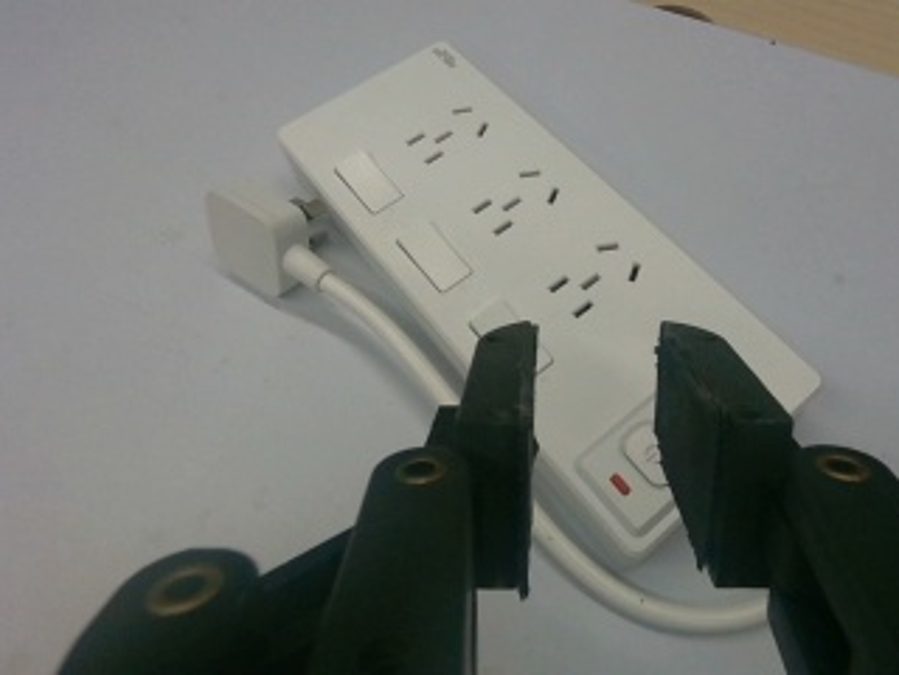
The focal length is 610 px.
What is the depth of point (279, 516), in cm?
20.1
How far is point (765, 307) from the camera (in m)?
0.232
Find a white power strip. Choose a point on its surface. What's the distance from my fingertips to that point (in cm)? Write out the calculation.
Where the fingertips would meet: at (591, 384), depth ≈ 11.2 cm
White power strip: at (540, 265), depth ≈ 21.3 cm
Ahead = object depth − fingertip depth = 21.3 − 11.2 = 10.1 cm
Right of the fingertips ≈ -1.0 cm
Down from the fingertips ≈ -3.4 cm
Straight-line distance = √(ahead² + right² + down²) = √(10.1² + (-1.0)² + (-3.4)²) = 10.7 cm
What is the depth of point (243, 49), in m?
0.306
